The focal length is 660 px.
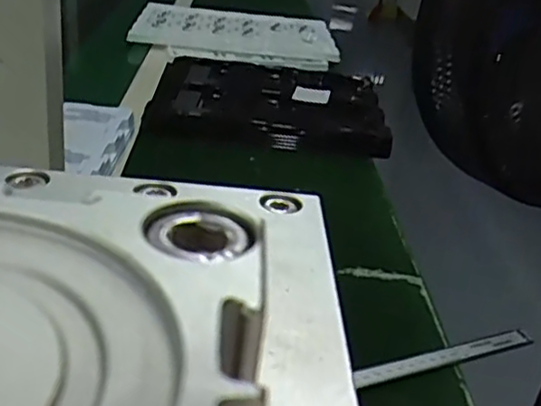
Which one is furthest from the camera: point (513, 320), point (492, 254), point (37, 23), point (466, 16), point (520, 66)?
point (513, 320)

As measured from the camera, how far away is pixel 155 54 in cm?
117.1

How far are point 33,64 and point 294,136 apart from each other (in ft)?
1.547

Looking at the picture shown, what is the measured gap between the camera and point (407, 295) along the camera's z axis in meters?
0.586

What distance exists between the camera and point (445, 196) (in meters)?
1.104

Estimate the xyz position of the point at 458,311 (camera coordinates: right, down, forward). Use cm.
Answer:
(37.0, 21.4, 131.9)

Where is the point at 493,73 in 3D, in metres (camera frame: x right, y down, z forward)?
(0.182, -0.105, 0.545)

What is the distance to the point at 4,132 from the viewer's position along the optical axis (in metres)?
0.406

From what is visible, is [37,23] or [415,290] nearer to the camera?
[37,23]

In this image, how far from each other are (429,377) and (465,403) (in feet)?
0.095

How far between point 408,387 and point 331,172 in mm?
376

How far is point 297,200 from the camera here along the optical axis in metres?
0.160

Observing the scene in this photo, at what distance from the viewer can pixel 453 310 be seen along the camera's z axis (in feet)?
4.323

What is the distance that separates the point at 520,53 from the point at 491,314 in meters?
0.913

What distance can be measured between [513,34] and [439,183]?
21.77 inches

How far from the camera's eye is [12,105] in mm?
400

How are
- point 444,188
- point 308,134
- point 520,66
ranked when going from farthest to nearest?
point 444,188 → point 308,134 → point 520,66

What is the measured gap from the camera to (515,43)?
515 millimetres

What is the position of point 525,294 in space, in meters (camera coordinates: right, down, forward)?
(0.494, 0.178, 1.299)

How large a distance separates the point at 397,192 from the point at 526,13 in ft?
2.160

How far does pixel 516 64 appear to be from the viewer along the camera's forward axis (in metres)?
0.535

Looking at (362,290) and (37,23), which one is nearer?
(37,23)

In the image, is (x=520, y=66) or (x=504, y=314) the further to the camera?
(x=504, y=314)
